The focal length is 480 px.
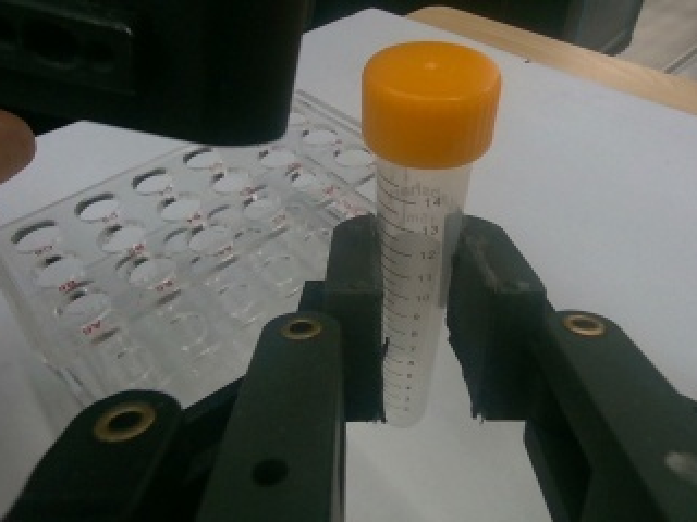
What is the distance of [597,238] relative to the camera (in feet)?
0.851

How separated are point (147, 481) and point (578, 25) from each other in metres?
1.709

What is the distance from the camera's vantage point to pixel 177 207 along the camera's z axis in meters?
0.198

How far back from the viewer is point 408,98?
60 millimetres

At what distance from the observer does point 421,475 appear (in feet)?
0.595

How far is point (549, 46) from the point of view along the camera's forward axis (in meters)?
0.476

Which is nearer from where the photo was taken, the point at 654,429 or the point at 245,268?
the point at 654,429

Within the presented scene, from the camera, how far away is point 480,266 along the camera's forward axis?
7.3 centimetres

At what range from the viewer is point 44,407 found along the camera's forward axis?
216mm

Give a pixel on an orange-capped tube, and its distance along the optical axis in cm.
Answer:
[421,231], 7.5 cm

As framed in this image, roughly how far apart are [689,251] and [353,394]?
255 mm

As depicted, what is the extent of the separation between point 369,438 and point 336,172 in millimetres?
112

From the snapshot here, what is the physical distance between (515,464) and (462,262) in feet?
0.446

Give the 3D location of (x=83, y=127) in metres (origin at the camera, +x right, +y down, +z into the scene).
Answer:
(-0.203, -0.103, 0.377)

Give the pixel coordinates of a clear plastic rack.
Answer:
(168, 262)

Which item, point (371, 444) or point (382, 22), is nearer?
point (371, 444)

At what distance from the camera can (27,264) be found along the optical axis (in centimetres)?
18.0

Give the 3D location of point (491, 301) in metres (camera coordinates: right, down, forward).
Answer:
(0.021, 0.006, 0.068)

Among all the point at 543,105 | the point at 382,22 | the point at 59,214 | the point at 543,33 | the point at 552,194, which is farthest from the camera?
the point at 543,33
